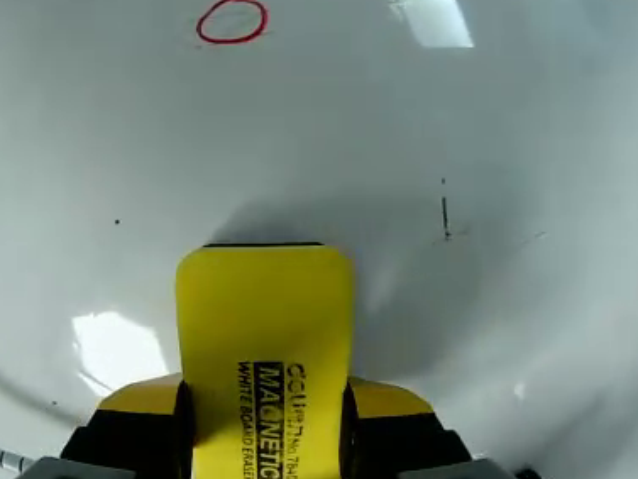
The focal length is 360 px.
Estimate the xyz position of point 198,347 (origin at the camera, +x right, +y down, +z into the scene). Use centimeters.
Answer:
(-3.0, 2.8, 8.5)

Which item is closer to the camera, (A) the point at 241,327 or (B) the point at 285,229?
(A) the point at 241,327

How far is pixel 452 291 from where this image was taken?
0.133 meters

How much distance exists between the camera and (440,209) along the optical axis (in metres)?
0.131

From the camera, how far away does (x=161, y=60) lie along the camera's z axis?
0.114m

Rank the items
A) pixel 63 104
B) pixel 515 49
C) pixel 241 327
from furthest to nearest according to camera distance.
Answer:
pixel 515 49 → pixel 63 104 → pixel 241 327

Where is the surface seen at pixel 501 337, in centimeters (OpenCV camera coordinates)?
(8.1, 4.3, 13.8)

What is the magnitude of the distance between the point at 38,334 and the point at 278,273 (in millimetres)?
110

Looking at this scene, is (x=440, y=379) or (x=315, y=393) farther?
(x=440, y=379)

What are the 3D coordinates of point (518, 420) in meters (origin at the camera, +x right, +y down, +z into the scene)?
(0.104, 0.091, 0.143)

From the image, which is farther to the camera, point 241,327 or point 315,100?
point 315,100

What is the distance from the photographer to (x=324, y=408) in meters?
0.090

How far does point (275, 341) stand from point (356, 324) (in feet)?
0.155

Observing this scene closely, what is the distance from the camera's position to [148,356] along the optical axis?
117 mm

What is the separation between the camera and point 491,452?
0.142m

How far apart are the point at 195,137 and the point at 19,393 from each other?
14.1 centimetres

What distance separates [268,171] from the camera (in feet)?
0.398

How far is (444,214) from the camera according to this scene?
0.132m

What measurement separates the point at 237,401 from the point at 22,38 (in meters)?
0.178

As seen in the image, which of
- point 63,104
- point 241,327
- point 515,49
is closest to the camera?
point 241,327

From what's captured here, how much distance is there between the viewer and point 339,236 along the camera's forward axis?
0.126 m

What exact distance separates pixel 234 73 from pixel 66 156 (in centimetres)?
7.3
